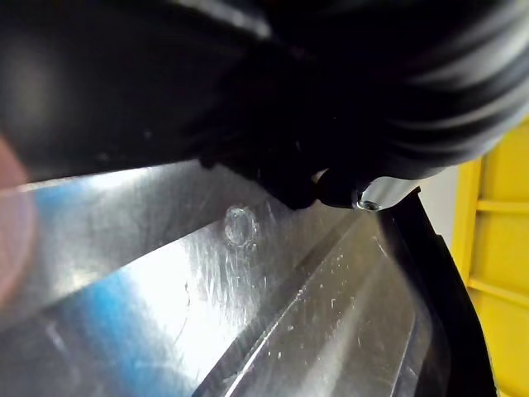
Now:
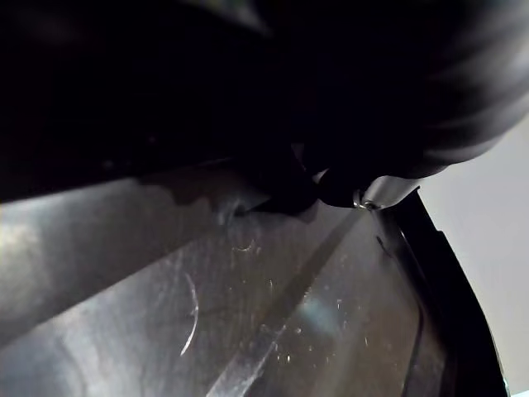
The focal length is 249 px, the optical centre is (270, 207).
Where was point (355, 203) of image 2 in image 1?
on the gripper
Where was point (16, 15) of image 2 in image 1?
out of view
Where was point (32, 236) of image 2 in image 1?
out of view
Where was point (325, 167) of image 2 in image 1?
on the gripper
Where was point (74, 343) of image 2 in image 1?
out of view
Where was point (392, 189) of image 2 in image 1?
on the gripper
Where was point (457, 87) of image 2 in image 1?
on the gripper
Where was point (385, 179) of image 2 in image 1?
on the gripper
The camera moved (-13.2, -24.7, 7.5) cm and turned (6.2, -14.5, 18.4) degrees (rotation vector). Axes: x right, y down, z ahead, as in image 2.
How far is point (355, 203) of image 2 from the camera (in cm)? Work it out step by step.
In image 1: it moves with the camera, so can't triangulate
Depth by eye ≈ 9.8 cm
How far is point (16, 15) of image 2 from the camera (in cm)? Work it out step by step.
In image 1: out of view, so can't triangulate
Depth by eye ≈ 4.7 cm
